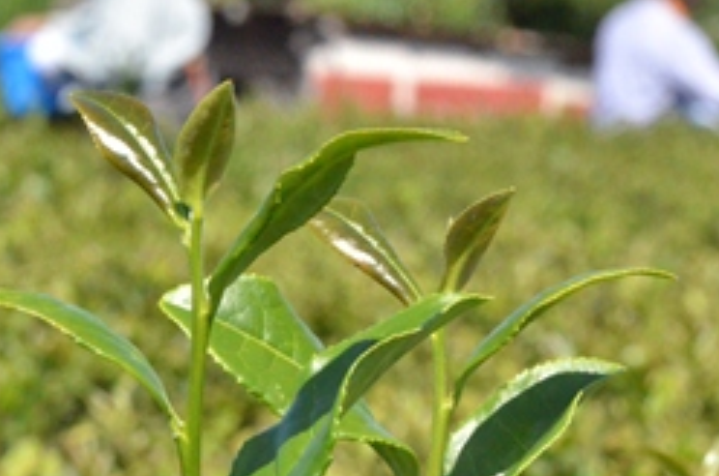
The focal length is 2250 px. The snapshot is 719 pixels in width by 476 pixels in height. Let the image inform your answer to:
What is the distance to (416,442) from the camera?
9.91ft

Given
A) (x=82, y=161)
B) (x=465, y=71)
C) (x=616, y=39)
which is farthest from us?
(x=465, y=71)

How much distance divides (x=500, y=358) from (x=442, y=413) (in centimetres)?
237

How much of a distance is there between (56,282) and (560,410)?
8.83ft

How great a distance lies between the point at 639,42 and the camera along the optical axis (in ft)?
29.7

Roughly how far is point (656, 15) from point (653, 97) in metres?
0.35

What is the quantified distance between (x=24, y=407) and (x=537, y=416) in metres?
2.12

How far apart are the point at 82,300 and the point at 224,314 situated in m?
2.69

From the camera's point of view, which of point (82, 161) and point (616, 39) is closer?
point (82, 161)

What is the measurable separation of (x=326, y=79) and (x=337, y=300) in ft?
54.1

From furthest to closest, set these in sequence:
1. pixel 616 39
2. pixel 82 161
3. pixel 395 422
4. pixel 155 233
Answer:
pixel 616 39, pixel 82 161, pixel 155 233, pixel 395 422

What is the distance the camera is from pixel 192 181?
3.31ft

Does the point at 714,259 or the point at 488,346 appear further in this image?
the point at 714,259

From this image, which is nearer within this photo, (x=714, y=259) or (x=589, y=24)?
(x=714, y=259)

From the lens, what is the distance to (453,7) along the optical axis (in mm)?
30834

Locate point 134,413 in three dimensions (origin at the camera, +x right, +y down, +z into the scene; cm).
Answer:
(-32, 25, 325)

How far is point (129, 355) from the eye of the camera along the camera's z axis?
1027mm

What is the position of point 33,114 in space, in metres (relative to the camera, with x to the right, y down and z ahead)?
(-0.96, -0.36, 6.61)

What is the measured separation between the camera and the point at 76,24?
692 cm

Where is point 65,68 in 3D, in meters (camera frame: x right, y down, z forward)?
(-0.89, -0.52, 6.81)

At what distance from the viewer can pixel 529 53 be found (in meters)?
21.9

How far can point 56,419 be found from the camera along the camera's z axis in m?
3.34

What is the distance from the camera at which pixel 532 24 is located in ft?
106
